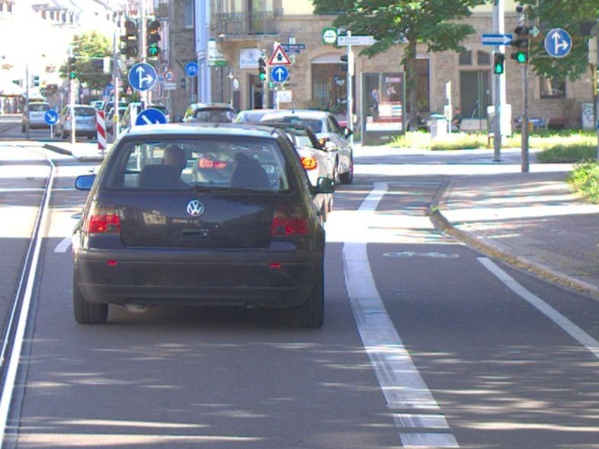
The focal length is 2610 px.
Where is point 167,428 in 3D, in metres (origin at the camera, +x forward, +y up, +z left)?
(12.36, -0.96, 0.62)

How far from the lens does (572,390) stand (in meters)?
14.3

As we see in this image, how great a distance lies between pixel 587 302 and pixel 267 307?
4189 mm

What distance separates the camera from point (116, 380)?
1438 cm

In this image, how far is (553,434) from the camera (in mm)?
12431

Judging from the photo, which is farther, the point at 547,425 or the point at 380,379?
the point at 380,379

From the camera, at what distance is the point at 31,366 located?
15347mm

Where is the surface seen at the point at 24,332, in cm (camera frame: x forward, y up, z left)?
(1738, -72, 184)

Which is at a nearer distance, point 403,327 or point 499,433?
point 499,433

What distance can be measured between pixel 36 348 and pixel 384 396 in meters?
3.52

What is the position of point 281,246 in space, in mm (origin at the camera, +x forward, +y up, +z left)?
(16880, -143, 116)

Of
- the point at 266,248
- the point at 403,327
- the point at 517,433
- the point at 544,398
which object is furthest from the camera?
the point at 403,327

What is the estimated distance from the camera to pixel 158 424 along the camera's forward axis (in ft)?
40.9

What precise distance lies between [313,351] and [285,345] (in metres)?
0.29

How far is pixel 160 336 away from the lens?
17.0 metres

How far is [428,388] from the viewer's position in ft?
47.0

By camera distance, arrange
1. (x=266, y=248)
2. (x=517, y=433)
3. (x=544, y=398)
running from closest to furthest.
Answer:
(x=517, y=433), (x=544, y=398), (x=266, y=248)

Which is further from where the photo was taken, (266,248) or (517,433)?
(266,248)

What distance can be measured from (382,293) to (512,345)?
15.0 ft

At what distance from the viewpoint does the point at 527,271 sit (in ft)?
80.5

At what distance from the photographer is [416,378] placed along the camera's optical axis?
14688mm

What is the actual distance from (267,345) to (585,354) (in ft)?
6.56

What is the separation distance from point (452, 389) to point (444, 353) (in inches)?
77.3
